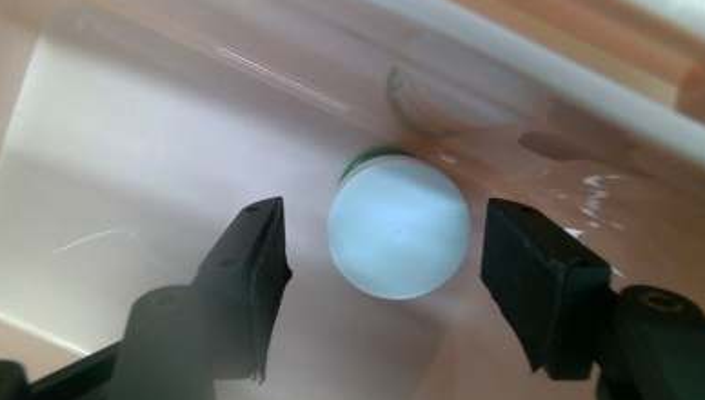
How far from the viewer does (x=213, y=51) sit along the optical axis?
0.509 ft

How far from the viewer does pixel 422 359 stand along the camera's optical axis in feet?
0.58

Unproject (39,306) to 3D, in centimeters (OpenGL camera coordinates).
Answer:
(-13.8, -4.7, -17.2)

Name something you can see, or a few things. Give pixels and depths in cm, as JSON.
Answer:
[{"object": "white round cap", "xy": [398, 228], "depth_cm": 11.0}]

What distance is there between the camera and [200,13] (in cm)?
15.2

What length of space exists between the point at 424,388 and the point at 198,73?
0.17 m

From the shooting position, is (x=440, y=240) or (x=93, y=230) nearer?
(x=440, y=240)

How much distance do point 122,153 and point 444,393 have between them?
0.575 ft

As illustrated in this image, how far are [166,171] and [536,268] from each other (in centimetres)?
14.4

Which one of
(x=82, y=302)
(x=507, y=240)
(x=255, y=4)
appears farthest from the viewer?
(x=82, y=302)

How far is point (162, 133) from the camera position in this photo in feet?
0.53

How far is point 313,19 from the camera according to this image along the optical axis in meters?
0.15

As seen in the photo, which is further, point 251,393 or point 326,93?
point 251,393

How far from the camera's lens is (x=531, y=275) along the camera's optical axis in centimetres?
8.0

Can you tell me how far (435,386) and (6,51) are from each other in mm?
225

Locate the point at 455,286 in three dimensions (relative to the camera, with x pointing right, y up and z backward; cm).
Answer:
(4.4, -3.7, -17.0)

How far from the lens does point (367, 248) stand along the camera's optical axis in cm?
11.1

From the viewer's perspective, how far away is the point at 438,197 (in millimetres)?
108
